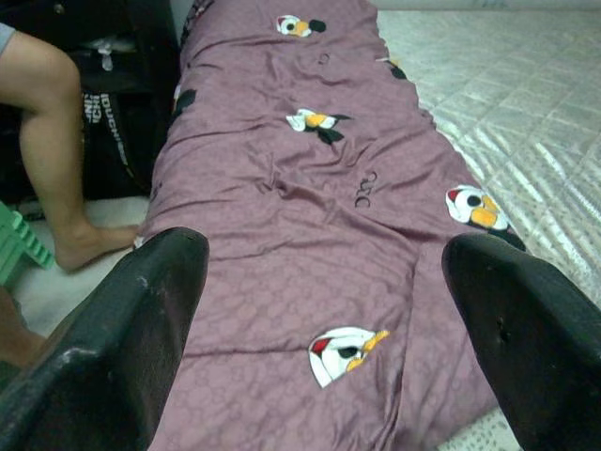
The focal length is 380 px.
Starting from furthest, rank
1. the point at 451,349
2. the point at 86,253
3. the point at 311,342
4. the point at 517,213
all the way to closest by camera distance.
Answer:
the point at 86,253 > the point at 517,213 > the point at 311,342 > the point at 451,349

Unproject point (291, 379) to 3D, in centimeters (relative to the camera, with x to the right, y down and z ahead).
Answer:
(-1.2, 14.5, 36.2)

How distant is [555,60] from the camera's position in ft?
3.27

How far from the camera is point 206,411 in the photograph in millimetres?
341

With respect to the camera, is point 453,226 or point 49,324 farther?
point 49,324

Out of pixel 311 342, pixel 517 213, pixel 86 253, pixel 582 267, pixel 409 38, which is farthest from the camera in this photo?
pixel 409 38

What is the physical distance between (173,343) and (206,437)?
0.970 ft

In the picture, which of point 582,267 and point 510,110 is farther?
point 510,110

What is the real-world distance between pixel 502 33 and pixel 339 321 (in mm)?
1145

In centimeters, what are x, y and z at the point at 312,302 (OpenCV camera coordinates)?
(0.9, 8.5, 42.9)

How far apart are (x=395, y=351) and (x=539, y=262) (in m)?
0.28

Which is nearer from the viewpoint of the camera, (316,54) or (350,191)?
(350,191)

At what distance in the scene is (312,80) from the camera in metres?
0.82

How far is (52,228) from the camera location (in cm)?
87.4

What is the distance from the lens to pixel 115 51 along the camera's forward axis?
0.97 meters

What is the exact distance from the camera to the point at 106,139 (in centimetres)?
100.4

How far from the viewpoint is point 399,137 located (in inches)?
25.65

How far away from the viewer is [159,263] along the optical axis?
75mm

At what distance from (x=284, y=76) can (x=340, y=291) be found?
560mm

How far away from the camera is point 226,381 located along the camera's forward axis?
0.36 meters

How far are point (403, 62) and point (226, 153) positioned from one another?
58.3cm

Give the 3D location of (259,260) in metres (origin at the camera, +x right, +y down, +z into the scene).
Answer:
(-0.055, 0.043, 0.473)

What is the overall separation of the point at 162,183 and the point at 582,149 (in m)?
0.75
